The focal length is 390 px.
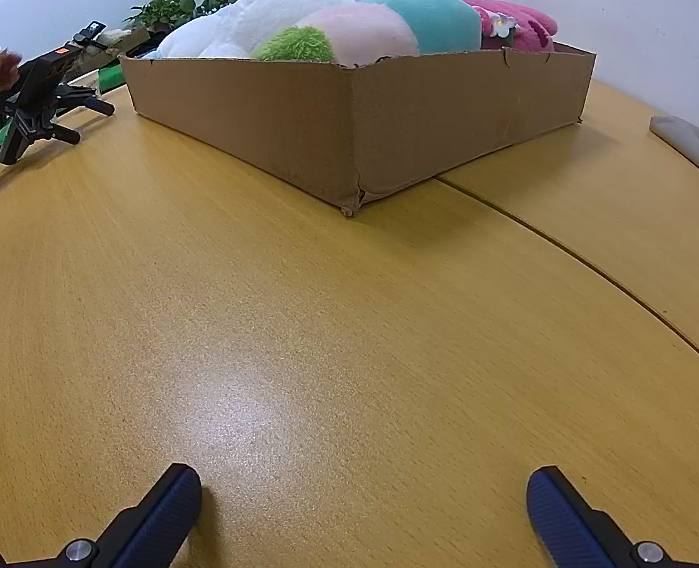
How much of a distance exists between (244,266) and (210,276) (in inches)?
0.67

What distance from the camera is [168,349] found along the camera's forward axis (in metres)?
0.14

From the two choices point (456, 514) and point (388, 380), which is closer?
point (456, 514)

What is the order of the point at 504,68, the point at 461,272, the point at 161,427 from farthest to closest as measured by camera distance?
the point at 504,68 → the point at 461,272 → the point at 161,427

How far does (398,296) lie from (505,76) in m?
0.18

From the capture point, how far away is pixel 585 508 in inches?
2.76

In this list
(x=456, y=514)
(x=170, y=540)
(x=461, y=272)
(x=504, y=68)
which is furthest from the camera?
(x=504, y=68)

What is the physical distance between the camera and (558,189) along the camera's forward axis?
0.24m

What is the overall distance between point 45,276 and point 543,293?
0.28 metres

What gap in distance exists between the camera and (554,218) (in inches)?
8.22

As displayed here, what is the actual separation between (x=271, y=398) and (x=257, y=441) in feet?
0.06

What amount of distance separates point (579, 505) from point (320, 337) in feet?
0.35

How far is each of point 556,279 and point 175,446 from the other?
180 mm

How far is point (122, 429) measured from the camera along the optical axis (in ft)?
0.39

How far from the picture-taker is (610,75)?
647 mm

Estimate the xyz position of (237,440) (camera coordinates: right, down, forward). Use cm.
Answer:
(-3.8, 5.1, 11.7)

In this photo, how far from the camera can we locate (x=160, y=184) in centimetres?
25.4

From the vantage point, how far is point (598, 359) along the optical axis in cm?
13.5

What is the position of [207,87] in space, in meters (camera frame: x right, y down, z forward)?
(-0.101, -0.146, 0.242)

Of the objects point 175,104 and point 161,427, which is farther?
point 175,104

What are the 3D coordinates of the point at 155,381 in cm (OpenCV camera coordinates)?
(-7.6, 3.5, 13.4)

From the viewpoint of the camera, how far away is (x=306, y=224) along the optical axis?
0.662ft

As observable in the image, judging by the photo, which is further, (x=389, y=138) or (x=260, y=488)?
(x=389, y=138)
